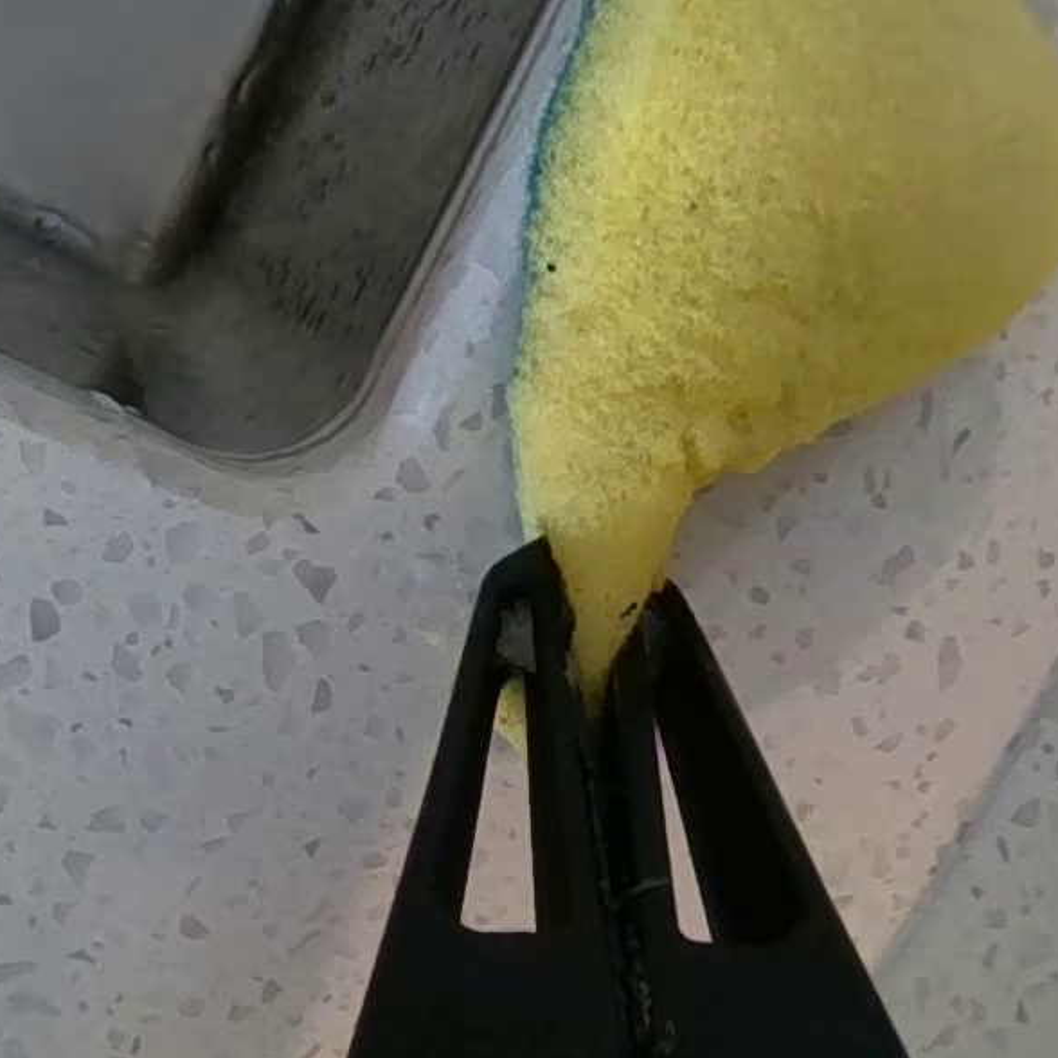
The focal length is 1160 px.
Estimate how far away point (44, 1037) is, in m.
0.14
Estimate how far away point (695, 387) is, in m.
0.12
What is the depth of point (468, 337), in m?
0.13
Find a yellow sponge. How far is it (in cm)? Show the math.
Position in the image: (771, 256)
Opposite edges: (560, 89), (862, 410)
Span in the image = √((862 - 560)² + (410 - 89)²) = 441 px
Physical span ≈ 4.6 cm
Depth = focal length · physical span / span in the image = 1160 · 4.6 / 441 = 12.1 cm
